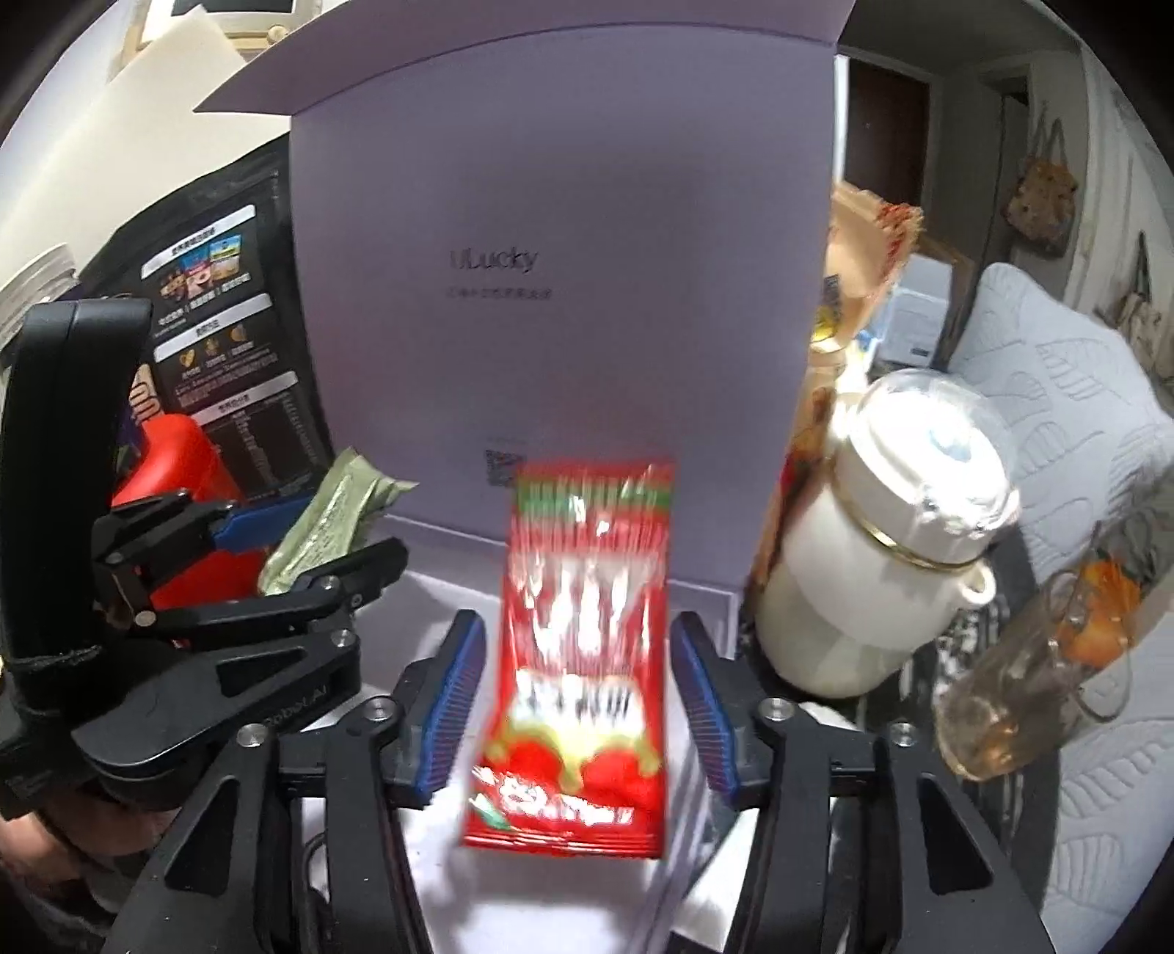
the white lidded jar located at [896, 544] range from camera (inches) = 5
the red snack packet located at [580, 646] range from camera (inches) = 4
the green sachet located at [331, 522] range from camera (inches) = 6
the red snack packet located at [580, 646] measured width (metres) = 0.04
